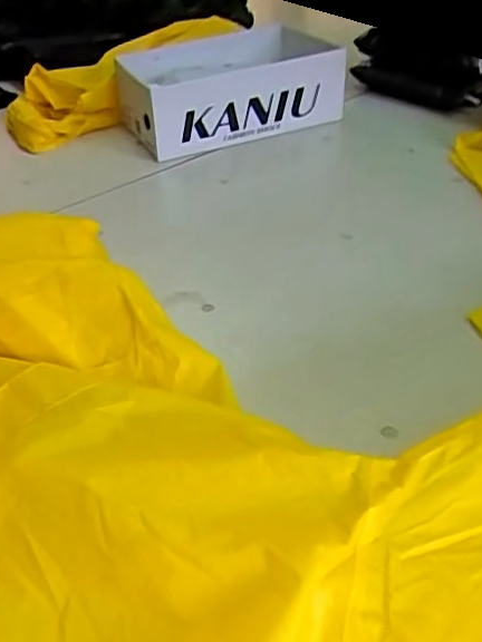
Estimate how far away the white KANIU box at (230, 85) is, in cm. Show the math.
Edges: (120, 109), (346, 61)
Real size ≈ 46.6 cm
Apparent size = sqrt((346 - 120)^2 + (109 - 61)^2) = 231 px
Focal length ≈ 630 px
Depth = focal length * real size / apparent size = 630 * 46.6 / 231 = 127.1 cm
